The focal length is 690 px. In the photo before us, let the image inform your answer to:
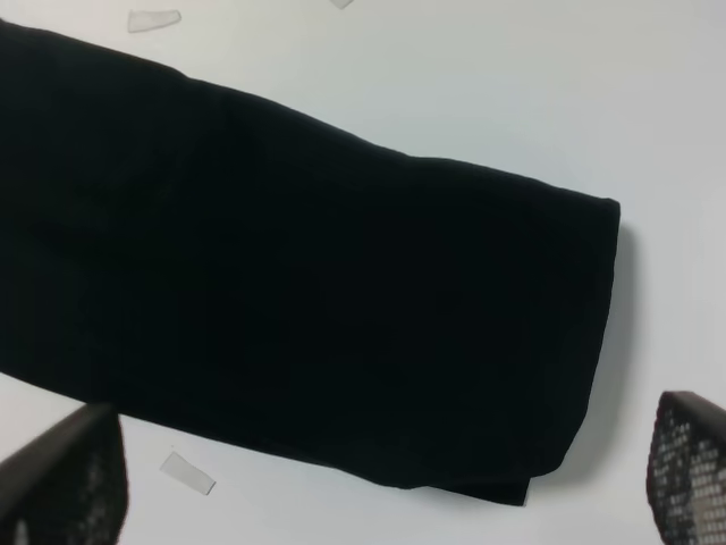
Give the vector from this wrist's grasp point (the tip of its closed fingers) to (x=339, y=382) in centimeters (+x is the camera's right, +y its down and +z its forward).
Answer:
(-1.6, 2.6, 23.3)

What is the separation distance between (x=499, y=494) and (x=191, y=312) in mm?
188

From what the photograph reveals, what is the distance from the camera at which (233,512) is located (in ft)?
1.212

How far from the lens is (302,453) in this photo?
35.4 cm

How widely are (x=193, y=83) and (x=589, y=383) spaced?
0.882ft

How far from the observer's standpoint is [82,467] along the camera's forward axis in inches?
4.31

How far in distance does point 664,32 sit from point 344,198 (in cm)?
22.4

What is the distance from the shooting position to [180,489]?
371 millimetres

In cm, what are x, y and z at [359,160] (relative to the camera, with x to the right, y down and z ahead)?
(-0.3, -6.1, 37.3)

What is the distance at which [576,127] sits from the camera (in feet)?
1.337

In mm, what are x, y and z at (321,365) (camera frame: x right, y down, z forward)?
(-22, 47, 355)

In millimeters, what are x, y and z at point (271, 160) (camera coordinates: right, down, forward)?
(-50, -61, 372)

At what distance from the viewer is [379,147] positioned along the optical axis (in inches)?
15.21

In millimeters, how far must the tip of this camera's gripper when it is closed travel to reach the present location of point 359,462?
237

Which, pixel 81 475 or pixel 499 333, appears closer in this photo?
pixel 81 475

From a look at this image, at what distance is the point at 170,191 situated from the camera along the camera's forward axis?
36.4 cm

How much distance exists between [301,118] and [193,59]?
3.09 inches

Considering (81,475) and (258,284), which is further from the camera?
(258,284)

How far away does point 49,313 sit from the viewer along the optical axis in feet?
1.189

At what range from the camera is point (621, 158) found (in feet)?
1.330

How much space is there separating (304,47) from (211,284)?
15.4 cm

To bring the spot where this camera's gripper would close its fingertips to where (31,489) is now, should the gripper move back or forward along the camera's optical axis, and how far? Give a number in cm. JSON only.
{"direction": "back", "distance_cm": 2.5}

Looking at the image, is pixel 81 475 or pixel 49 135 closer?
pixel 81 475

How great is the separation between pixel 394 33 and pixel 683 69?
17.3cm

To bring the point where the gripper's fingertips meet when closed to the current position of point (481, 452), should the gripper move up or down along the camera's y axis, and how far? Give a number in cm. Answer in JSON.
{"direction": "down", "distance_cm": 5.9}
